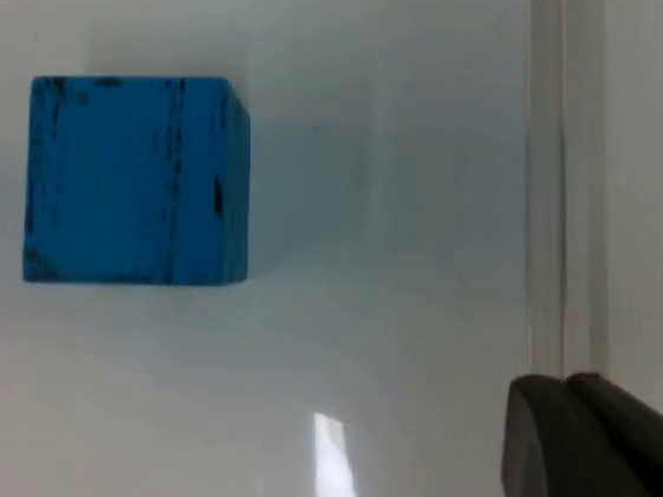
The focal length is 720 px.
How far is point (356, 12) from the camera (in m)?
0.226
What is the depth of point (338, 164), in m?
0.223
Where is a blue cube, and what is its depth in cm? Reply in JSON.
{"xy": [135, 180], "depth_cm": 17.5}
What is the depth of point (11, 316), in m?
0.226
